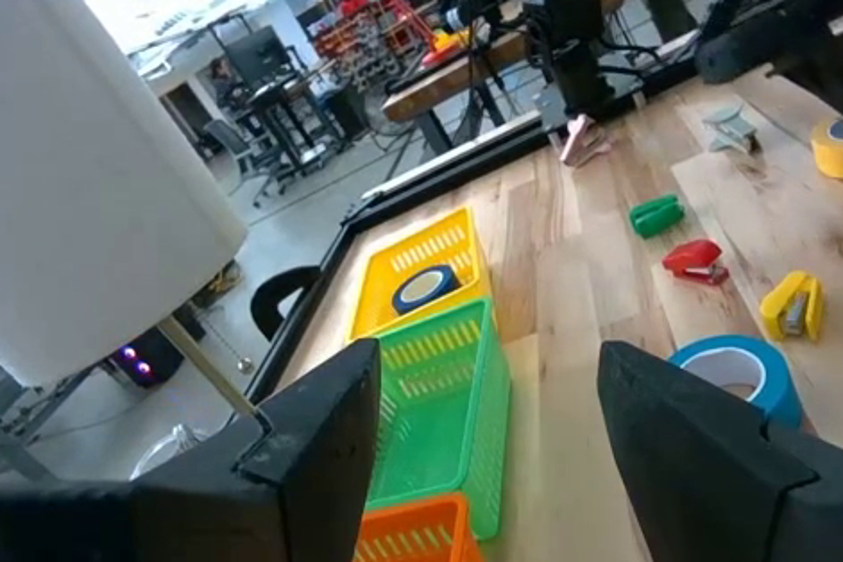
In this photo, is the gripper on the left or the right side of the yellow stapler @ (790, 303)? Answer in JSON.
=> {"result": "left"}
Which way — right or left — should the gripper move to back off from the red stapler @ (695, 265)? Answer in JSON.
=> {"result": "left"}
